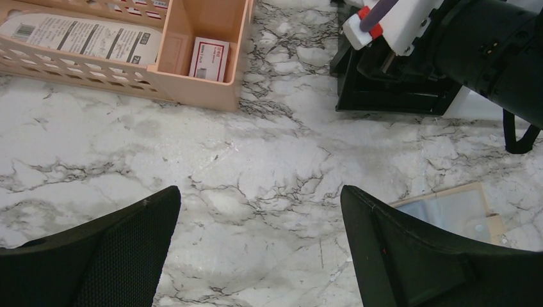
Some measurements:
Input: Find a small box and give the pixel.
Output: [210, 59]
